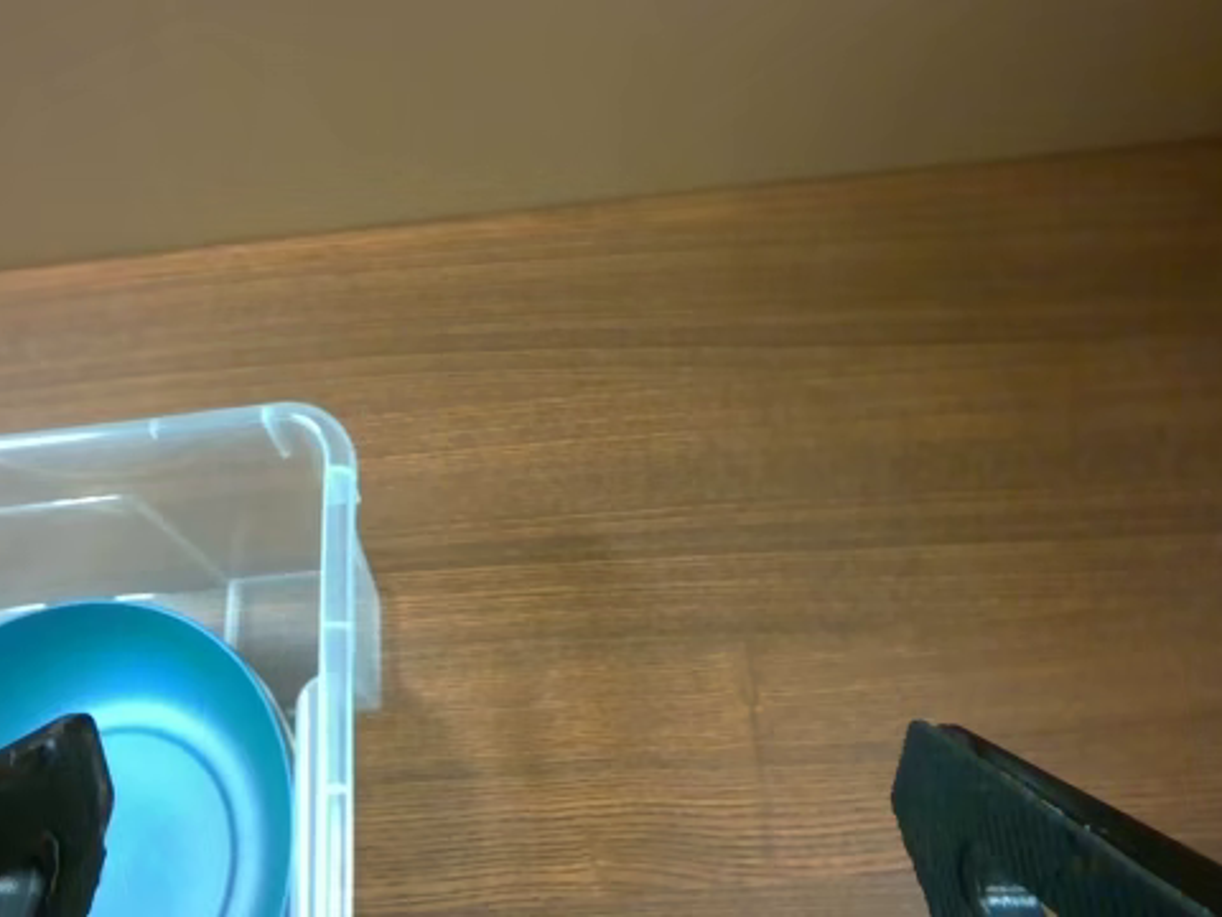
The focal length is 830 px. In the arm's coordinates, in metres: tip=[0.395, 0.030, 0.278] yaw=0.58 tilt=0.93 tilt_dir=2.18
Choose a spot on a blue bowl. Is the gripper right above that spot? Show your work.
Blue bowl: at (108, 661)
Spot straight below the gripper: (550, 866)
Error right in the image ≈ -0.187 m
Error up in the image ≈ 0.075 m
Image right, in the arm's axes = (cos(yaw), sin(yaw)) = (cos(0.58), sin(0.58)) = (0.836, 0.548)
Image up, in the arm's axes = (-sin(yaw), cos(yaw)) = (-0.548, 0.836)
Move = error right · image right + error up · image up = -0.187 · (0.836, 0.548) + 0.075 · (-0.548, 0.836) = (-0.197, -0.040) m
New position = tip + move = (0.395, 0.030) + (-0.197, -0.040) = (0.198, -0.010) m
Distance to move = √((-0.197)² + (-0.040)²) = 0.201 m
Lined up (within 0.02 m)? 0.201 ≥ 0.02, so no
